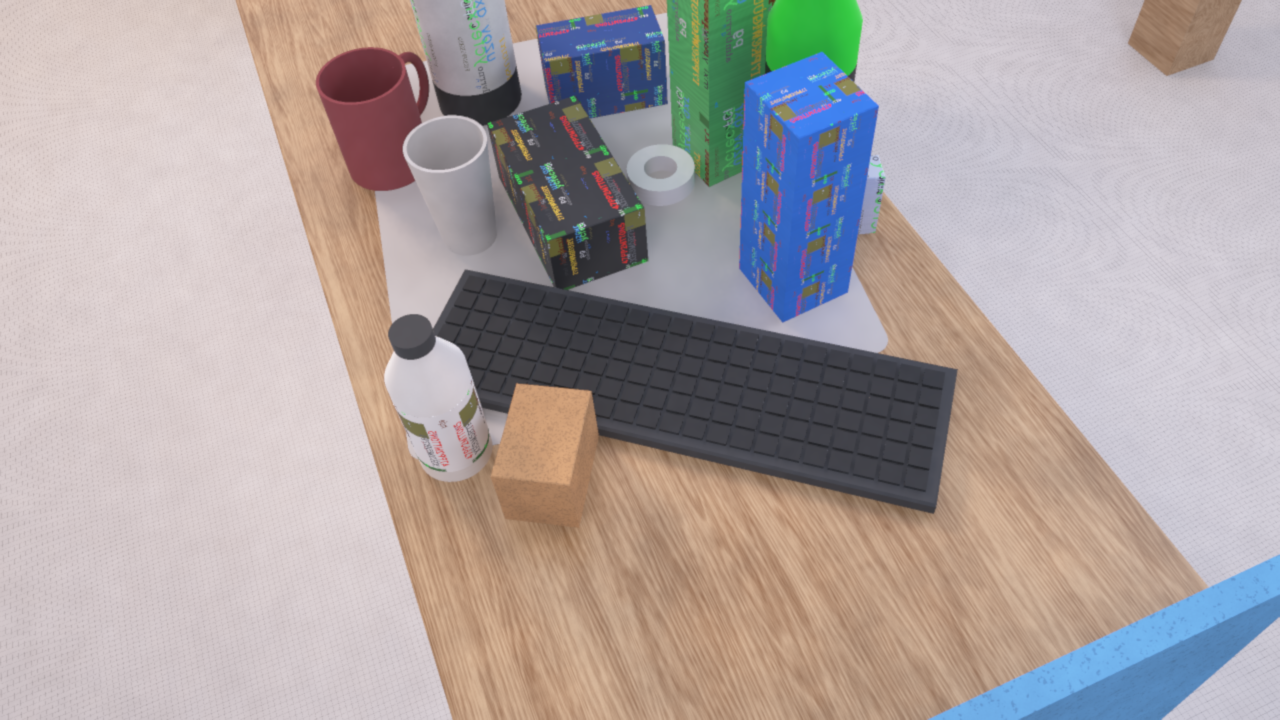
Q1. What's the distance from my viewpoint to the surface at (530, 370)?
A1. around 83.4 cm

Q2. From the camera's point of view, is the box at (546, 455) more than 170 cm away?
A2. nope

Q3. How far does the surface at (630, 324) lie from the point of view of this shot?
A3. around 85.9 cm

